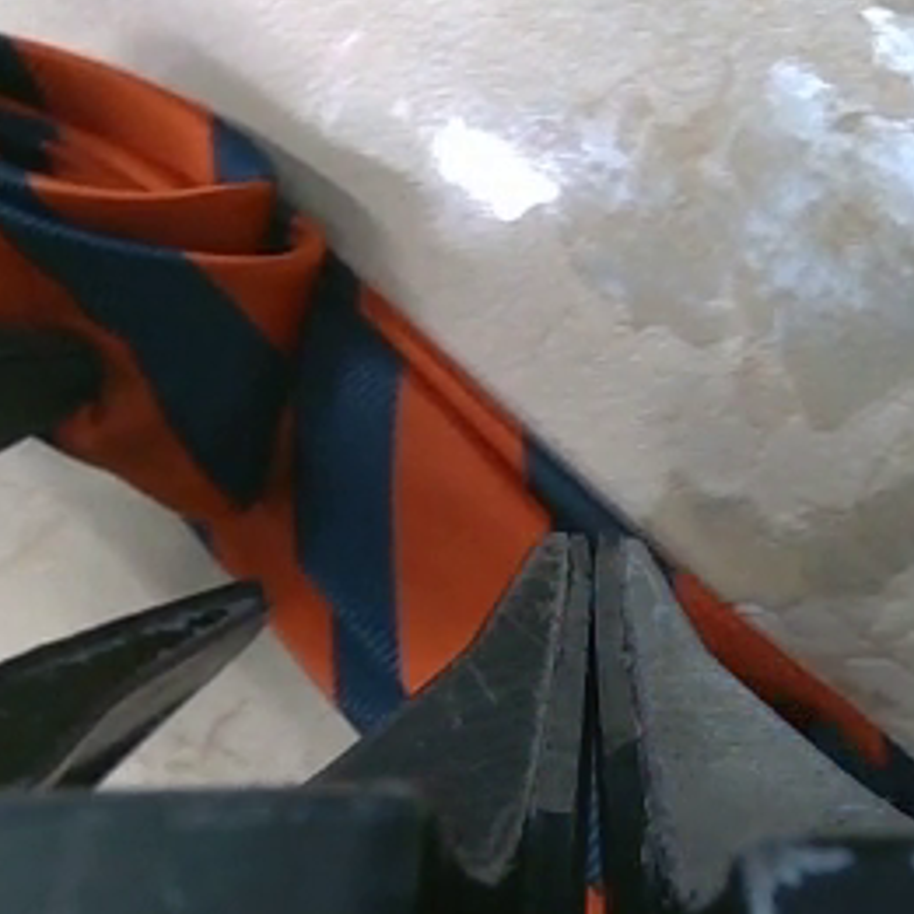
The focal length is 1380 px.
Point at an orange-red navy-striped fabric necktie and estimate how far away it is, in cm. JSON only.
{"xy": [22, 183], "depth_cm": 17.1}
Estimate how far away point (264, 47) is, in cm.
20.2
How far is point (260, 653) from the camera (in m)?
0.22
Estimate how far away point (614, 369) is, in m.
0.18
